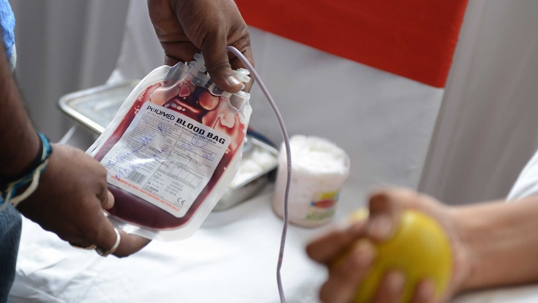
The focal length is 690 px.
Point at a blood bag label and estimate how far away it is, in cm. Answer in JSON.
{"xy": [165, 158], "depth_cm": 60.7}
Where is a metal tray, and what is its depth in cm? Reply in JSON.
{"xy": [109, 104], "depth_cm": 93.0}
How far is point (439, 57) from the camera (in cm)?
81.9
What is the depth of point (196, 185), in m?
0.599
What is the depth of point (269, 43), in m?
0.931
